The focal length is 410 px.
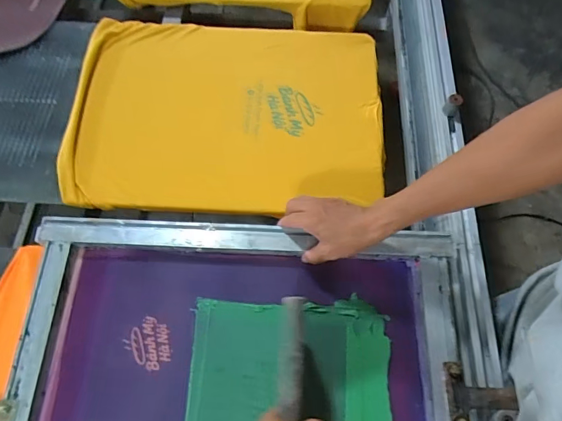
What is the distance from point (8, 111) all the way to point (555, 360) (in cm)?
84.5

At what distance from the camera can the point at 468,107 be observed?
1730 mm

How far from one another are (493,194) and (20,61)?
81.2cm

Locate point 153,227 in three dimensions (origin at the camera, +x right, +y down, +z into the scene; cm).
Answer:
(-18.5, 2.4, 60.1)

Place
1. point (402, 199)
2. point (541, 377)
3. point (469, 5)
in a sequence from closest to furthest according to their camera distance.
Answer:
point (541, 377)
point (402, 199)
point (469, 5)

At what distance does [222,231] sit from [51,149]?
33.3cm

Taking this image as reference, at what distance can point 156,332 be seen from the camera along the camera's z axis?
0.57 m

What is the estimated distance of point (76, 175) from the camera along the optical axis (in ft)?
2.19

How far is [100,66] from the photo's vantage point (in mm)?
729

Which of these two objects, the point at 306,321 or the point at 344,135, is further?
the point at 344,135

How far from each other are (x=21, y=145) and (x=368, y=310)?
0.62 metres

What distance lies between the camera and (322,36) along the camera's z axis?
2.600 feet

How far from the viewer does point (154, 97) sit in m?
0.71

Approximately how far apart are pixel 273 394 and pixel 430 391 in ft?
0.67

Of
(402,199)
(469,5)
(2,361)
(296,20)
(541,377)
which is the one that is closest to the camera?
(541,377)

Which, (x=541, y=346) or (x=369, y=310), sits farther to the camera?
(x=369, y=310)

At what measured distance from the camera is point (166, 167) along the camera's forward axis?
0.68 m

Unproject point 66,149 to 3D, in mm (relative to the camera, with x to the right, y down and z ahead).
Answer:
(-353, -101, 679)

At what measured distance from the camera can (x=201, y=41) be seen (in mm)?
773

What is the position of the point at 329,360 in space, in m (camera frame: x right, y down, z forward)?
(0.065, 0.200, 0.550)

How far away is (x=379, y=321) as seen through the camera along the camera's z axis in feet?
1.91

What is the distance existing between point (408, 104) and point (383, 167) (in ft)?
0.44
